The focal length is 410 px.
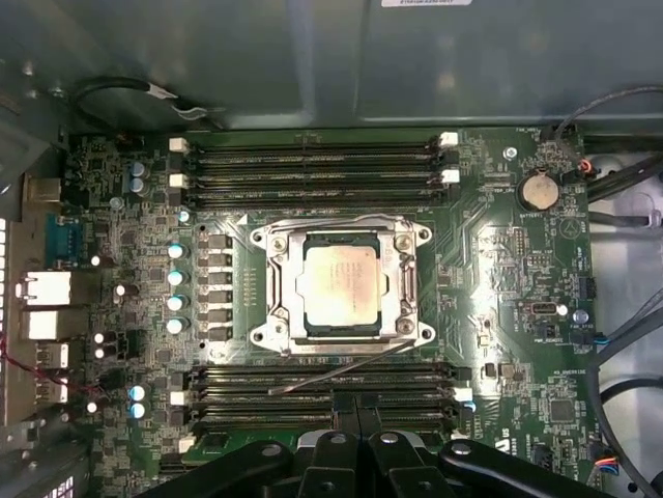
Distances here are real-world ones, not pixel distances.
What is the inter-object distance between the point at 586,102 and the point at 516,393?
0.527ft

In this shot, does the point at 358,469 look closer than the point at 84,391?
Yes

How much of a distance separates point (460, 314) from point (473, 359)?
2.6 cm

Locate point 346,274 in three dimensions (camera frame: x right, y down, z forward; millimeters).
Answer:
(9, 11, 224)

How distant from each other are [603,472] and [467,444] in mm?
180

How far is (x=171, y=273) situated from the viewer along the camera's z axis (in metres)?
0.225

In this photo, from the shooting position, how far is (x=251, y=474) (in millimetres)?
97

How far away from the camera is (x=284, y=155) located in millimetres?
236

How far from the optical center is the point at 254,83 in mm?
194

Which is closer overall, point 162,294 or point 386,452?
point 386,452

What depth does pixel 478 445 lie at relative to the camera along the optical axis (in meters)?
0.107

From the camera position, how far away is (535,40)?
0.519 ft

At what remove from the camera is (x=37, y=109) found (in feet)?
0.595

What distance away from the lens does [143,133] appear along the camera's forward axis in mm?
240

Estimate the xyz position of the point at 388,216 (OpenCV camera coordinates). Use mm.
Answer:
(33, -21, 230)

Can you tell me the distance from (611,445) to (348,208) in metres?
0.190

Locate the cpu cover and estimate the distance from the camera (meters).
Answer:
(404, 283), 0.226 meters
